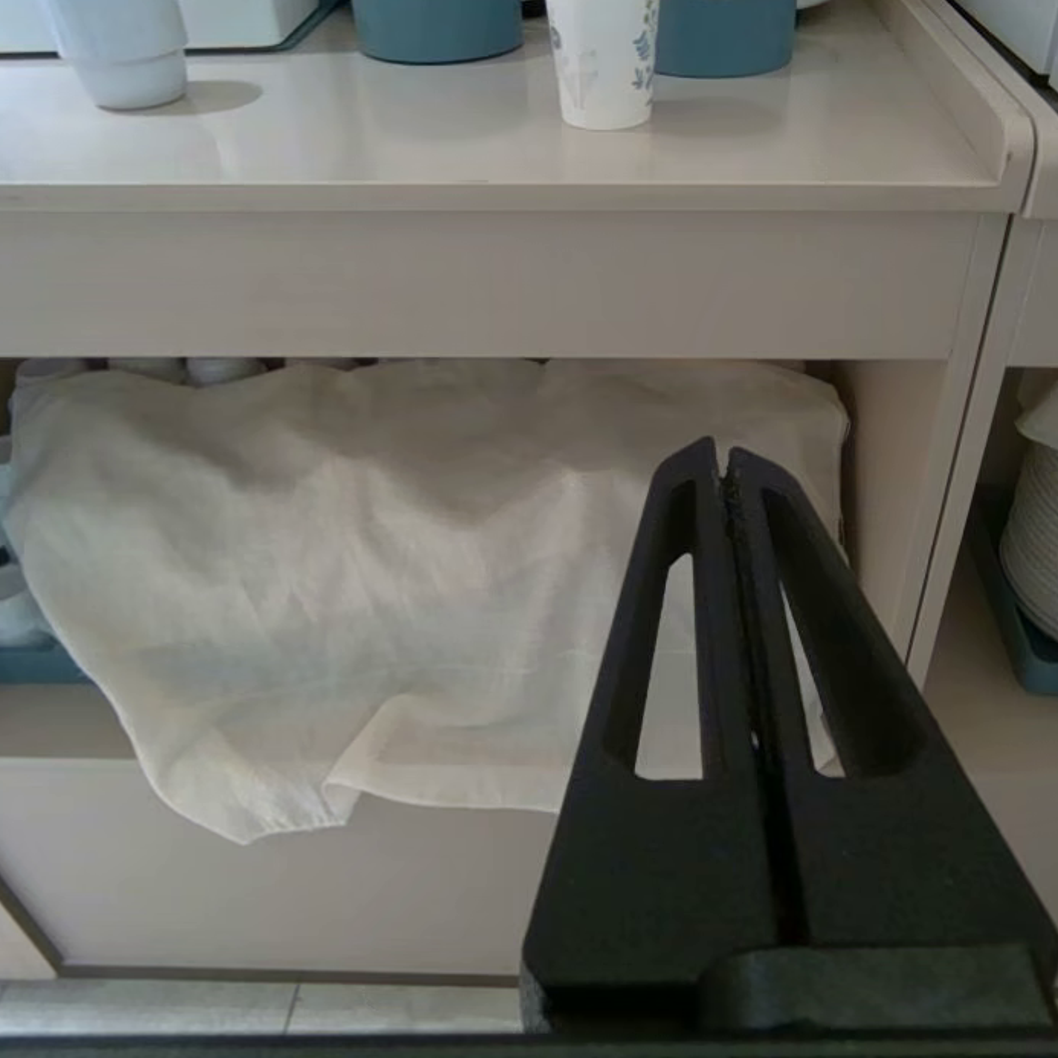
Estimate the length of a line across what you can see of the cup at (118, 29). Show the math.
Physical span ≈ 7.2 cm
Edge pixels: (59, 46), (181, 13)
Span in pixels = √((181 − 59)² + (46 − 13)²) = 126 px
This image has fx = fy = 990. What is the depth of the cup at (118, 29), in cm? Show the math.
Depth = focal length × physical span ÷ span in pixels = 990 × 7.2 ÷ 126 = 56.6 cm
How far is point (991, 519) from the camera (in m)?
1.01
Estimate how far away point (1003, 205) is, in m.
0.50
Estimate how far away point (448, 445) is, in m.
0.81
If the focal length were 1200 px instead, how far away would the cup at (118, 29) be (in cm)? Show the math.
Depth = focal length × physical span ÷ span in pixels = 1200 × 7.2 ÷ 126 = 68.6 cm
